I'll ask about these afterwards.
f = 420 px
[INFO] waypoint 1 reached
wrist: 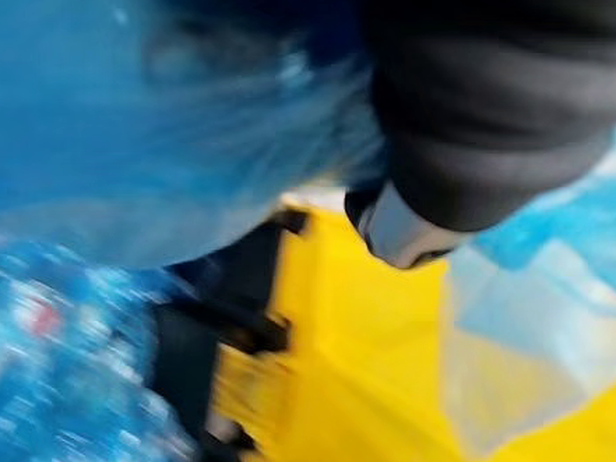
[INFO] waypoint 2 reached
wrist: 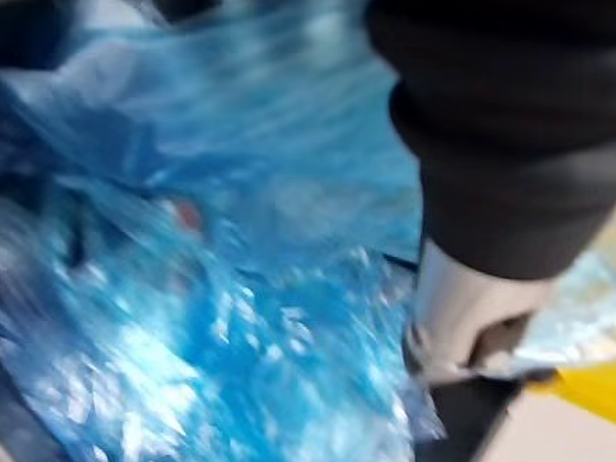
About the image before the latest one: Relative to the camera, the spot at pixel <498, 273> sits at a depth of 11 centimetres.
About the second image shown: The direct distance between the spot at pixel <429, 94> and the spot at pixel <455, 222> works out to 2 centimetres.
